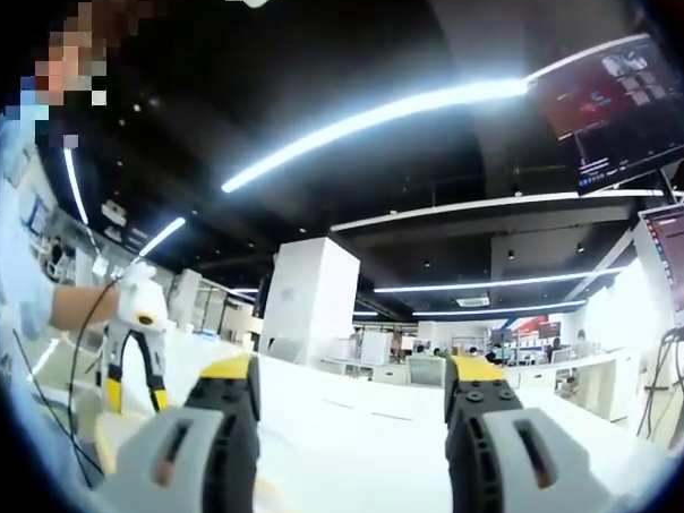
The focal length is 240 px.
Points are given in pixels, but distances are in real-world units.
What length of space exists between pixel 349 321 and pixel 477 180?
112.47 inches

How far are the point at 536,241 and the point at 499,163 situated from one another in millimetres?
1860

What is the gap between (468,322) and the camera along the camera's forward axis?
16.272 ft

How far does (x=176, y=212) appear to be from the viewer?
3923 millimetres

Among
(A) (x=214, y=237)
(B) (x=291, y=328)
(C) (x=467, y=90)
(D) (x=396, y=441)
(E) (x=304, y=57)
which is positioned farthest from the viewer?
(A) (x=214, y=237)

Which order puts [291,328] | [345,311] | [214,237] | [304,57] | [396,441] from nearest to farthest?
[396,441], [304,57], [291,328], [345,311], [214,237]

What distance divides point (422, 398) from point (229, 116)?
303.2cm

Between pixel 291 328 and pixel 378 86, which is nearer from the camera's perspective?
pixel 378 86

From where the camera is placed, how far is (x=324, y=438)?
312mm

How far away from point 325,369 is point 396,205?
2.450m

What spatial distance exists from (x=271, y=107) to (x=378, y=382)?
3105 mm

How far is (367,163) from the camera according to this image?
2653 mm

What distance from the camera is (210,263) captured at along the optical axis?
540.2 cm

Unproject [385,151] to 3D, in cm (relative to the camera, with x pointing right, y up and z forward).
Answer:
(47.7, 117.8, 244.6)

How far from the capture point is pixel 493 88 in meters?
1.137

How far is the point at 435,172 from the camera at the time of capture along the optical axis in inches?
101.14

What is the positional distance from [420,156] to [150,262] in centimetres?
710.8

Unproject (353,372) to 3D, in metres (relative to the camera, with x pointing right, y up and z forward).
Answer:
(0.142, -1.492, 2.820)

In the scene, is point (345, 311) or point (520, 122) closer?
point (520, 122)

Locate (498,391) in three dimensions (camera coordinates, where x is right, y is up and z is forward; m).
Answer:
(0.059, -0.051, 0.065)

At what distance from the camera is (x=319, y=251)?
3585mm

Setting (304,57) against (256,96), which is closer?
(304,57)

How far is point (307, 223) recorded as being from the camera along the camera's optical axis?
3855 mm
